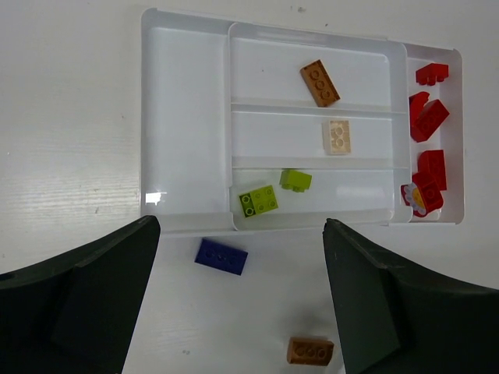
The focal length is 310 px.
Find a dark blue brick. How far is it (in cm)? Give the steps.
Position in the image: (220, 255)
Edges: (199, 250), (244, 264)
Apparent size = sqrt((244 - 199)^2 + (264 - 250)^2) = 47 px
True size ≈ 6.2 cm
Distance = focal length * true size / apparent size = 310 * 6.2 / 47 = 40.9 cm
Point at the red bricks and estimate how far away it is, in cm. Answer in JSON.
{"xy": [428, 125], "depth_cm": 46.4}
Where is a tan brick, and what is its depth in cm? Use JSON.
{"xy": [337, 136], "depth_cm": 42.4}
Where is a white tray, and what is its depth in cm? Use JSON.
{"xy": [183, 117], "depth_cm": 39.6}
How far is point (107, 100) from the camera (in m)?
0.38
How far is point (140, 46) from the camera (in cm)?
37.2
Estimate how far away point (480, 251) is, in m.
0.51
